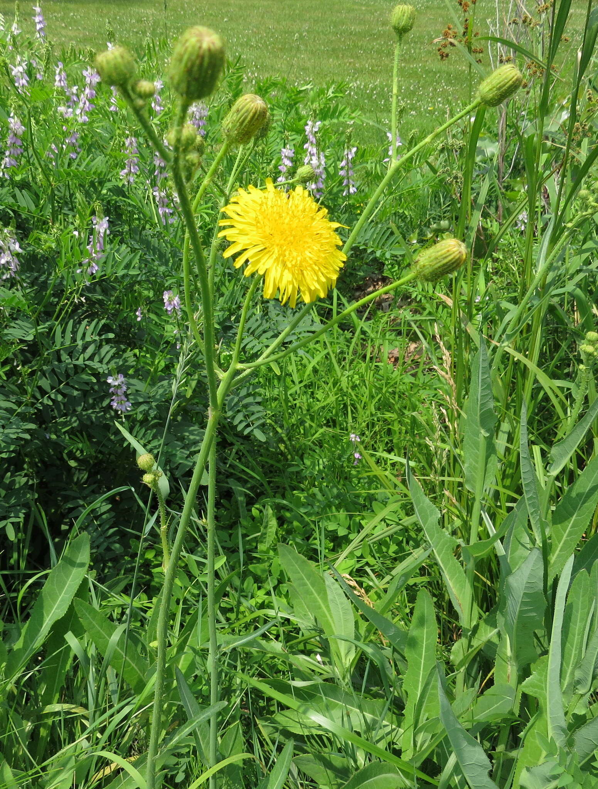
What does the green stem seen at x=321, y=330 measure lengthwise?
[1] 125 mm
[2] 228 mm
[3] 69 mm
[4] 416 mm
3
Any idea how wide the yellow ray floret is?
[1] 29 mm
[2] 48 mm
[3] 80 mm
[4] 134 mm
2
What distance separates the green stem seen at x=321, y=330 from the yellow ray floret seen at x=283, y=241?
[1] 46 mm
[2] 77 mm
1
